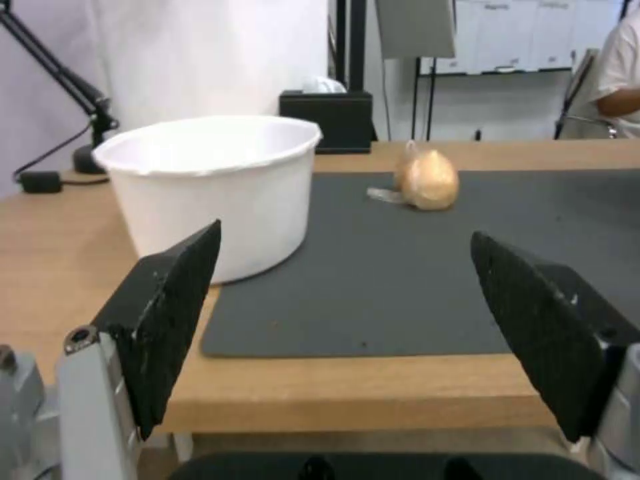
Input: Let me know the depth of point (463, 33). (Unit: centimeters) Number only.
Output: 265.1
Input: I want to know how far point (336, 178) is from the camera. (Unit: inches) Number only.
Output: 22.3
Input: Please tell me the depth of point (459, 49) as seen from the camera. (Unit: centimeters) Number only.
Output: 267.7
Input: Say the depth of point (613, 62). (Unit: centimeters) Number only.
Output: 172.0
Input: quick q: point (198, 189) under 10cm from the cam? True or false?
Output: False.
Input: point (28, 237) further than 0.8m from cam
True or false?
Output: False.
